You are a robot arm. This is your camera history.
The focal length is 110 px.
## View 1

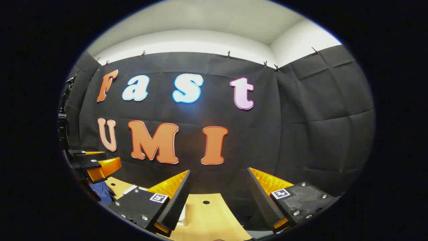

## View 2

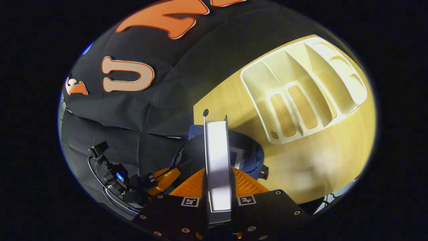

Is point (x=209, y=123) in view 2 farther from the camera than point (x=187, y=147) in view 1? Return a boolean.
False
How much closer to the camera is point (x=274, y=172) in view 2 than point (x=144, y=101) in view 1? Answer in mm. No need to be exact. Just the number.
309
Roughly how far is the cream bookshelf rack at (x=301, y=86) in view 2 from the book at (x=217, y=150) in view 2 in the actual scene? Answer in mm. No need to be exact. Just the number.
364
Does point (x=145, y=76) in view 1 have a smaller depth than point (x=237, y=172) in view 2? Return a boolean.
False
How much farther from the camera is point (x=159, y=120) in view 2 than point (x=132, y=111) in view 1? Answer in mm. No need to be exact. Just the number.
138
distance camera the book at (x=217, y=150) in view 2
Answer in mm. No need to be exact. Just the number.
157
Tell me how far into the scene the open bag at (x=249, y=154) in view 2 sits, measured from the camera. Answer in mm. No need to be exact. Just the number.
355
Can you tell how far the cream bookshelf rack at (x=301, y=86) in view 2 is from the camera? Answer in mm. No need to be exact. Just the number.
258
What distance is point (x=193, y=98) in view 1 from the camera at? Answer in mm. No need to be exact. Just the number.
711
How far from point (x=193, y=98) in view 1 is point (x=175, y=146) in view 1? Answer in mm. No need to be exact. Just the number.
383
